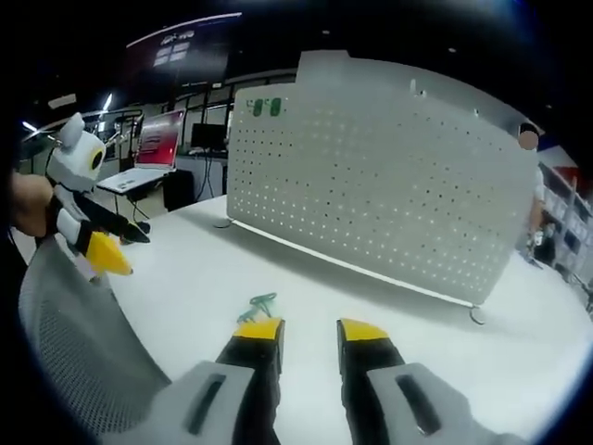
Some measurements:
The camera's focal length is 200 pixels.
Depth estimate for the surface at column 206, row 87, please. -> ~0.476 m
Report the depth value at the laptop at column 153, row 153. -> ~0.593 m
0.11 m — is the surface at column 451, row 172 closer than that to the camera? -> No
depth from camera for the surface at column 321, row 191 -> ~0.390 m
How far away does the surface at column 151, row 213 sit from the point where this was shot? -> ~2.143 m
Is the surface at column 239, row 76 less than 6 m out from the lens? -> Yes
